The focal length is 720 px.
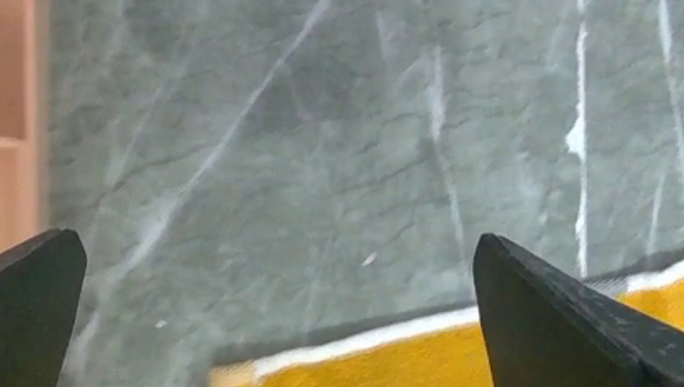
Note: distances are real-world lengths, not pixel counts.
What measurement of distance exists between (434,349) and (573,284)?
0.495 ft

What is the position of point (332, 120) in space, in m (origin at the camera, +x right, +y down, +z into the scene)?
(-0.003, -0.025, 0.244)

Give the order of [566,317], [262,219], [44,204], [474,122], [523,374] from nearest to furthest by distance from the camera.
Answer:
[566,317], [523,374], [44,204], [262,219], [474,122]

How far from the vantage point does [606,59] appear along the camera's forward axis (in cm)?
27.4

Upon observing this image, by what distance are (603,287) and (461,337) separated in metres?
0.06

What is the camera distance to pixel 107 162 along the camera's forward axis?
0.733ft

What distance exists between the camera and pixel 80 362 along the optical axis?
0.23 metres

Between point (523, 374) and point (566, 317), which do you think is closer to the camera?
point (566, 317)

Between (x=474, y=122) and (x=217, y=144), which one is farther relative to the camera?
(x=474, y=122)

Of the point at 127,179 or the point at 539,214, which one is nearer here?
the point at 127,179

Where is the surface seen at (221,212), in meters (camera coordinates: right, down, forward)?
(-0.040, 0.006, 0.235)

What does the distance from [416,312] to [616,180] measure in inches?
3.67

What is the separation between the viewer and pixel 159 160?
0.23 metres

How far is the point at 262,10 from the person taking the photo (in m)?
0.23

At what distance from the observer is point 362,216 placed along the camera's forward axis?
249mm

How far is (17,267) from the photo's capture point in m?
0.12

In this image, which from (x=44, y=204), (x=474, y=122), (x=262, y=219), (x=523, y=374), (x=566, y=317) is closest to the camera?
(x=566, y=317)

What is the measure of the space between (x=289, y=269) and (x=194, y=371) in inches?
1.78

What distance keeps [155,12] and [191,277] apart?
3.38 inches

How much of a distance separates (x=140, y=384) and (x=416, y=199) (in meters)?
0.11

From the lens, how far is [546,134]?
26.8cm

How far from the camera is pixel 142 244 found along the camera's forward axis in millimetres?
228

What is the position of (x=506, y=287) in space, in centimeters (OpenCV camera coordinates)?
(3.0, 1.7, 13.6)
